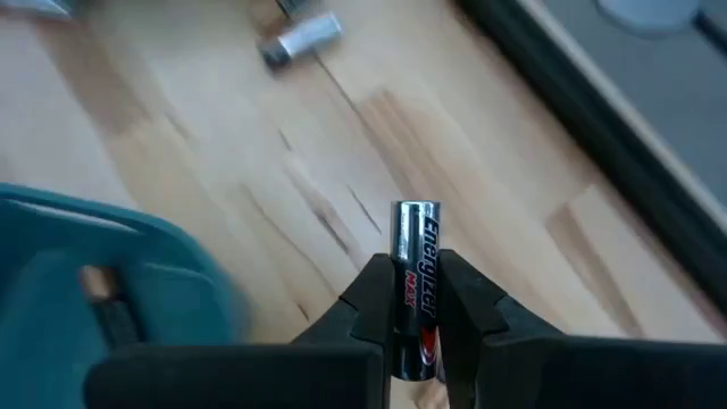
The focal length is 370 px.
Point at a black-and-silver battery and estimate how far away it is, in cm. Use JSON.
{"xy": [415, 215], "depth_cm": 9.7}
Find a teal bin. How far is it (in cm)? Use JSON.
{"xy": [64, 233], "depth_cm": 18.4}
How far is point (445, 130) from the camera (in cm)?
21.3
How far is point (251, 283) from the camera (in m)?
0.189
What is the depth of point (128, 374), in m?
0.034
